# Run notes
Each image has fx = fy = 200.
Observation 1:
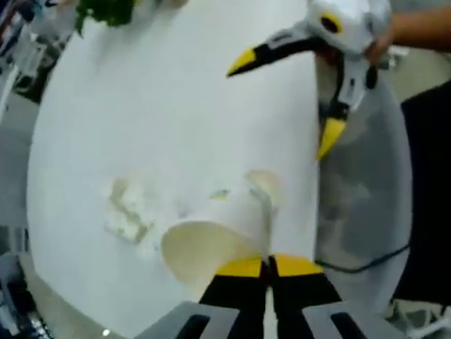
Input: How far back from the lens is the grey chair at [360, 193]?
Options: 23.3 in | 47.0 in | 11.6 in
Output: 11.6 in
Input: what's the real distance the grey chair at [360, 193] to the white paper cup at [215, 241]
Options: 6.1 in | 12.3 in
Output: 12.3 in
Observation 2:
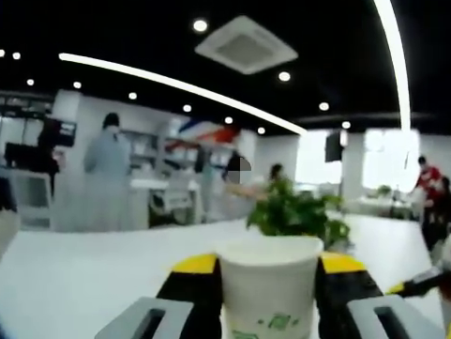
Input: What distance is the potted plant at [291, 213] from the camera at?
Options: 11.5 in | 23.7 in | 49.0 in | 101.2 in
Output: 23.7 in
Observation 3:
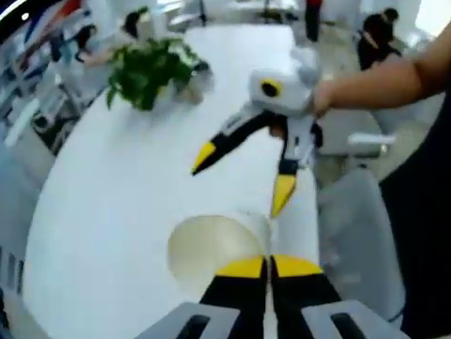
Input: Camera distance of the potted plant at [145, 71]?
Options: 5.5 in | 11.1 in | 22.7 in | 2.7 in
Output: 22.7 in
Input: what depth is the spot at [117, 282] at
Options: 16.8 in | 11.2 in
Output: 16.8 in
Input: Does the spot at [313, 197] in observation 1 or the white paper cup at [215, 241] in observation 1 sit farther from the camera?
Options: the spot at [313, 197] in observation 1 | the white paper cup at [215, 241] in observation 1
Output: the spot at [313, 197] in observation 1
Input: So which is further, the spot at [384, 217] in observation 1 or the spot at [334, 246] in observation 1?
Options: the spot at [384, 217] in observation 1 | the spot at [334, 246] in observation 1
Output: the spot at [334, 246] in observation 1
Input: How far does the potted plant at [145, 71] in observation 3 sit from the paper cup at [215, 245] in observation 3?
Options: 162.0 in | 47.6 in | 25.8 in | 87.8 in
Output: 25.8 in
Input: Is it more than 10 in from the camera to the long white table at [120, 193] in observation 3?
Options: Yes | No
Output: Yes
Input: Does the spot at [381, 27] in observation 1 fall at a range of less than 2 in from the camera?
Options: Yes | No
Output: No
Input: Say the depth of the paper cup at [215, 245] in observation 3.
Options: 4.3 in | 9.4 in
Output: 4.3 in
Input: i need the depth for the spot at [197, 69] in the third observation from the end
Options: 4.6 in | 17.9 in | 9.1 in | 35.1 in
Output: 17.9 in
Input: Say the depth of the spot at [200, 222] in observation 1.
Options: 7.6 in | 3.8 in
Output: 3.8 in
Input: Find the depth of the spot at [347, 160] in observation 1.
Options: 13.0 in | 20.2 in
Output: 13.0 in
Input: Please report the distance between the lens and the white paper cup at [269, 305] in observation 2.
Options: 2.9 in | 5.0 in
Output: 2.9 in
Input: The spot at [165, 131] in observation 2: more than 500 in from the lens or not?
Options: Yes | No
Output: No
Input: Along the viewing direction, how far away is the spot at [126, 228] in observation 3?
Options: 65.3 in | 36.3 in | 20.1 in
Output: 20.1 in
